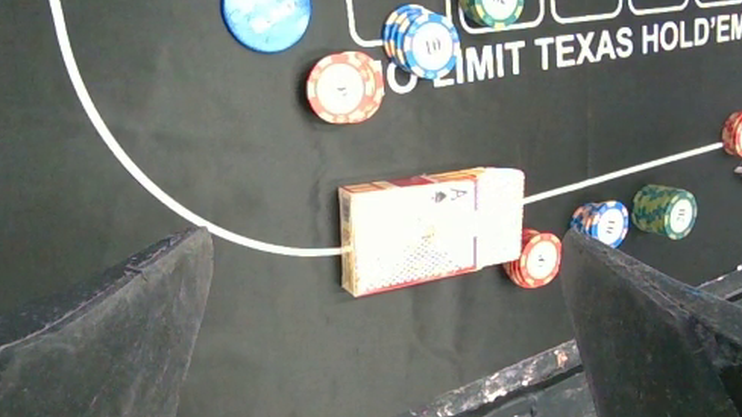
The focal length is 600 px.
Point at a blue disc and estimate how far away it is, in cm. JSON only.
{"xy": [267, 8], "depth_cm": 32.3}
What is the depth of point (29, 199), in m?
0.289
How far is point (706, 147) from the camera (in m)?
0.532
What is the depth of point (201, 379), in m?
0.346
